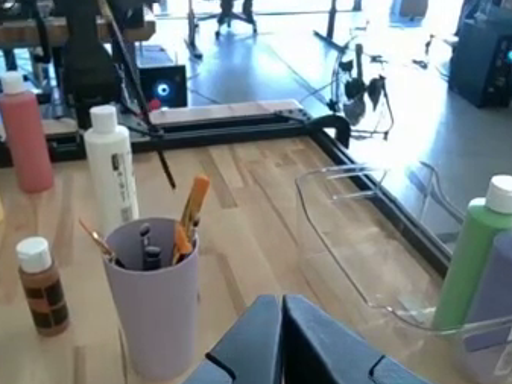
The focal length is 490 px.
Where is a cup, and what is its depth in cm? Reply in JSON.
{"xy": [157, 293], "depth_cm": 37.9}
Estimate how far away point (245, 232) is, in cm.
63.0
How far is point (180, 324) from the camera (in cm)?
41.4
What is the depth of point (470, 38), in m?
3.217
